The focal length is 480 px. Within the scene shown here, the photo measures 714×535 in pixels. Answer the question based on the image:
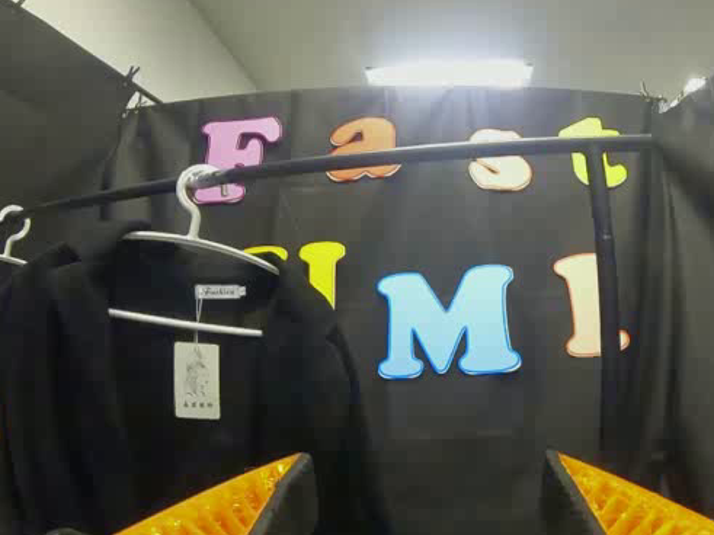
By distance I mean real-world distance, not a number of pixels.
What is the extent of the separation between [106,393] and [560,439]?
3.203 feet

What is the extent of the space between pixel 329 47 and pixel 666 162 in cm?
256.0

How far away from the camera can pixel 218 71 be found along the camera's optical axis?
2964mm

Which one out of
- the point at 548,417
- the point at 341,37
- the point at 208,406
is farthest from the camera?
the point at 341,37

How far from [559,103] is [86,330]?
1.49 meters

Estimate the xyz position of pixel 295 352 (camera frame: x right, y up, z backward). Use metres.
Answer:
(-0.068, -0.103, -0.496)

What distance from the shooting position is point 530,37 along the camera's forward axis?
2.62 meters

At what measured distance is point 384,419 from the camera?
1064mm

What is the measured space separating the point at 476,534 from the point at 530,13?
10.060 feet

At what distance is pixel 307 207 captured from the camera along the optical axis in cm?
132.8

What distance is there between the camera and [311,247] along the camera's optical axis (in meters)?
1.27

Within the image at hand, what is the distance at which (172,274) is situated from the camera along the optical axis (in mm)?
492

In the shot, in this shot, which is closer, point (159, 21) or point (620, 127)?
point (620, 127)

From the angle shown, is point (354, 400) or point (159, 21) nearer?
point (354, 400)

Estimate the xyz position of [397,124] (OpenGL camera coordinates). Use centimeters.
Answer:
(11.8, 51.2, -140.7)

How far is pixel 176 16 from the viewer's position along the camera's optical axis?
2.43 metres

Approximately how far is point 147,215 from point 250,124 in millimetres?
476

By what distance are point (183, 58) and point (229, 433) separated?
291.7cm

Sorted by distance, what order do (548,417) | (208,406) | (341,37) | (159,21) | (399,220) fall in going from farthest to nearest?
(341,37) → (159,21) → (399,220) → (548,417) → (208,406)

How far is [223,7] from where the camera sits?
2.55m

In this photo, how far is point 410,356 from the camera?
110.8 centimetres

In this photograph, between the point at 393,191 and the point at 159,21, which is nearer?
the point at 393,191

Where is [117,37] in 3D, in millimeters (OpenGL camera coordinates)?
(-1395, 1407, -2045)
